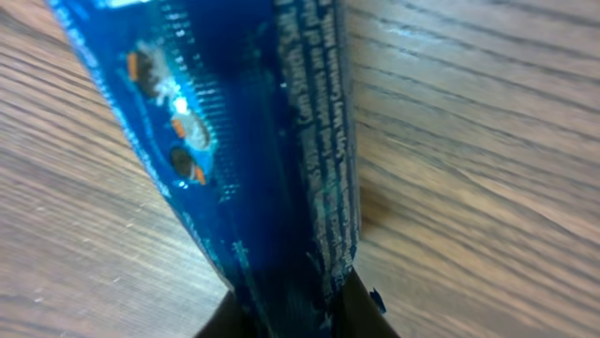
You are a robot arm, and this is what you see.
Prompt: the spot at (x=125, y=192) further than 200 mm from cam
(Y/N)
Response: N

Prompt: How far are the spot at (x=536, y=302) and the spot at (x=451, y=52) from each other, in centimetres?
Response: 12.0

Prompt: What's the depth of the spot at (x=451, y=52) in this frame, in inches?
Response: 4.2

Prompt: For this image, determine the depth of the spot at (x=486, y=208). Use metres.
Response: 0.125

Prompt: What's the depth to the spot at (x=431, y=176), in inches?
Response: 4.9

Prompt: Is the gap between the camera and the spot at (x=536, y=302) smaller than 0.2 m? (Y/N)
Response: Y

